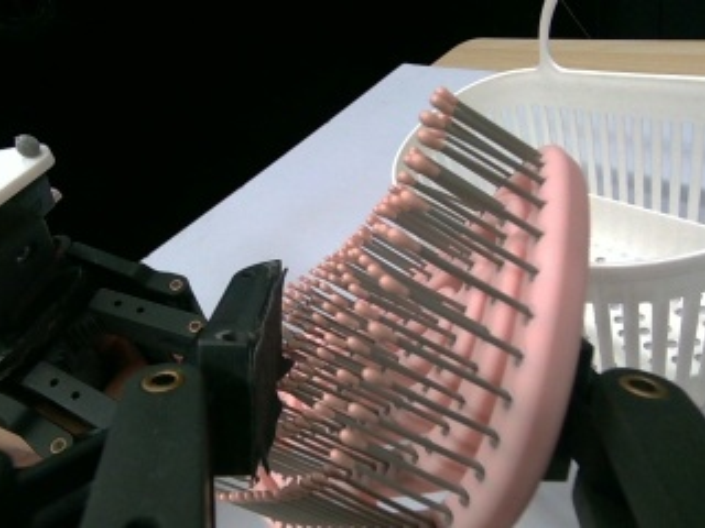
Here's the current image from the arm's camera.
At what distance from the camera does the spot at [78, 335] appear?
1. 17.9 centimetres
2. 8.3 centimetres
1.
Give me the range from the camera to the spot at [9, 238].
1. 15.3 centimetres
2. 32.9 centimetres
1.
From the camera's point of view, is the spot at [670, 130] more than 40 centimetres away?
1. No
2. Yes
1.
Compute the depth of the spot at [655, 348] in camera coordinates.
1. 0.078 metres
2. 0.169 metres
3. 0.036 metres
2.
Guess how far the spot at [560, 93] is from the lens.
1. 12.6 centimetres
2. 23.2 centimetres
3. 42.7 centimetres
2.
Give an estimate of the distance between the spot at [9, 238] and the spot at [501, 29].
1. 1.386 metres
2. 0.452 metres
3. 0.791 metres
1.
